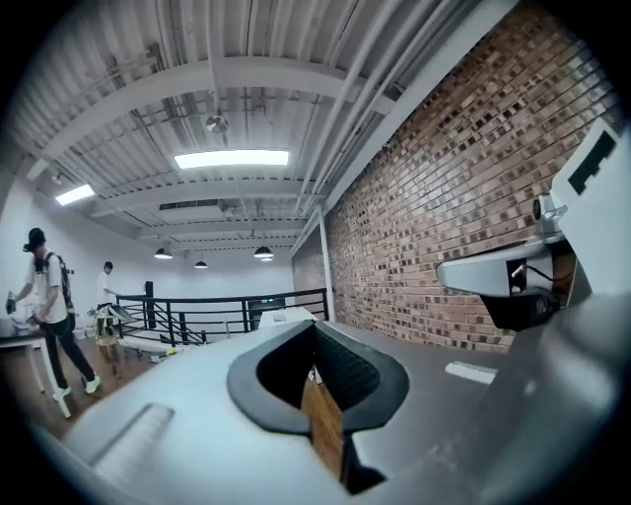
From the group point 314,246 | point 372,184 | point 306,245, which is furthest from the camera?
point 306,245

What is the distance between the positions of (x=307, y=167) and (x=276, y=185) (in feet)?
2.074

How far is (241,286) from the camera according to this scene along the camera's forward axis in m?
5.757

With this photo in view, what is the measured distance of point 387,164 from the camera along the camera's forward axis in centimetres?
124.5

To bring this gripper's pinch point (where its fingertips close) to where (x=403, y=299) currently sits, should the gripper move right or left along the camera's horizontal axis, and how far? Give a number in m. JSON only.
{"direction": "right", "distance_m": 0.764}

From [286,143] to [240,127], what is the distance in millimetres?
653

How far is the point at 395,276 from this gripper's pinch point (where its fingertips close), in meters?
1.380

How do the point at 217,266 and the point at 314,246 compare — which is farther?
the point at 217,266

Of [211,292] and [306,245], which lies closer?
[306,245]

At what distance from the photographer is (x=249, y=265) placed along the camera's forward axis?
238.01 inches

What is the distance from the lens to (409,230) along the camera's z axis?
1.106 meters

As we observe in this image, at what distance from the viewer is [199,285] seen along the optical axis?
5.226 metres

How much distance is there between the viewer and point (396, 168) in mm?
1155

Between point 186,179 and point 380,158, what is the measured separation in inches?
118.05

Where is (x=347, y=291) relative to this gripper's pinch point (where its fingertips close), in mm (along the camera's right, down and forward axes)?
(466, 565, 2064)

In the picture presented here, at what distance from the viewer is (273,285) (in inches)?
243.44

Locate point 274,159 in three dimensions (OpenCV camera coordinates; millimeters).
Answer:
(-419, -925, 1344)

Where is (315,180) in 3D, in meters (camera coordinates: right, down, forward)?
(-0.020, -1.352, 2.738)

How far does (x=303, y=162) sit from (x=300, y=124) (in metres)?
0.705

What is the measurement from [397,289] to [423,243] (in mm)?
492

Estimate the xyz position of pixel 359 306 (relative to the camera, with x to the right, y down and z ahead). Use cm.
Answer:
(57.4, 74.1, 186.7)

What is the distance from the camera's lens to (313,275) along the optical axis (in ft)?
13.132

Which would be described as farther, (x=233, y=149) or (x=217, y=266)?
(x=217, y=266)

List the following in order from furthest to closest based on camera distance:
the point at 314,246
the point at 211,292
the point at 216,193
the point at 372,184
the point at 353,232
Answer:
the point at 211,292, the point at 314,246, the point at 216,193, the point at 353,232, the point at 372,184

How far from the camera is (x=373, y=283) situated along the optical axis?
62.86 inches

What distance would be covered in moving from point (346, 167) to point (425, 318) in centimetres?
238.6

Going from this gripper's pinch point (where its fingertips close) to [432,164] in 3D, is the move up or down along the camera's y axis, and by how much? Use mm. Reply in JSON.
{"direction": "up", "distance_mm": 680}
